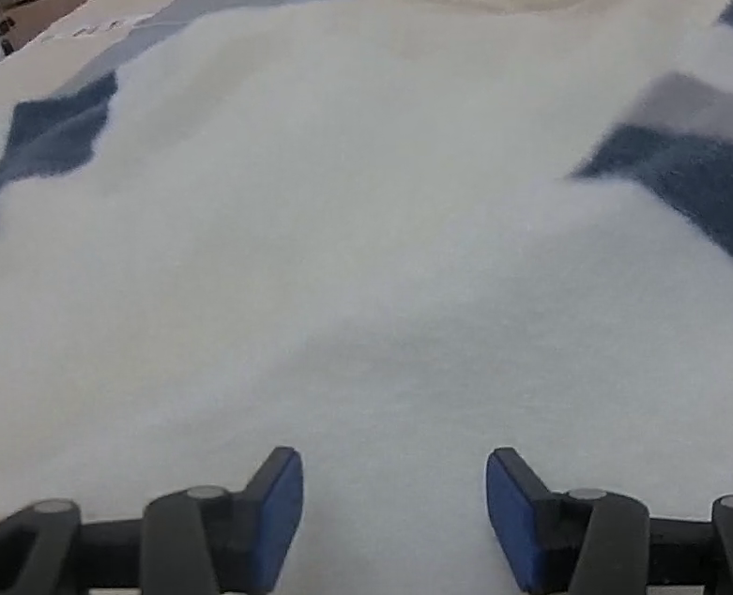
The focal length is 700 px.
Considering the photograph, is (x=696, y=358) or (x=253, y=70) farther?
(x=253, y=70)

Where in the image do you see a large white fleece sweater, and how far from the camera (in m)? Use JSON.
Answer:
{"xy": [382, 241], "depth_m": 0.256}

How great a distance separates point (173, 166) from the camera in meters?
0.344

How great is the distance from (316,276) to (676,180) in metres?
0.129

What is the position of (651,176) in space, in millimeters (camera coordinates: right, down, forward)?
(86, -37, 196)

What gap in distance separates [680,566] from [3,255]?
33.8 centimetres

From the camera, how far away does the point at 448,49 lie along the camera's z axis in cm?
36.6

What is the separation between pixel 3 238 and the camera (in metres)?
0.335

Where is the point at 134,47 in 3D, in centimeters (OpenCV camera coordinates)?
(-21.2, -22.6, 57.7)

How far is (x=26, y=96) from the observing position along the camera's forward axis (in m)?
0.569

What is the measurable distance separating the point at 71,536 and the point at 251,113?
12.18 inches

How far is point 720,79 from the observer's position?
8.72 inches

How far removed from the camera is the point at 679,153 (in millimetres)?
198

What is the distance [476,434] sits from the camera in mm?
171

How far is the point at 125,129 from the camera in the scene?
39.4 cm

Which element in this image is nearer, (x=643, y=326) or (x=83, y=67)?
(x=643, y=326)

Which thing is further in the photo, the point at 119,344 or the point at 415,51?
the point at 415,51

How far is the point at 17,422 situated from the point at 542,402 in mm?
188
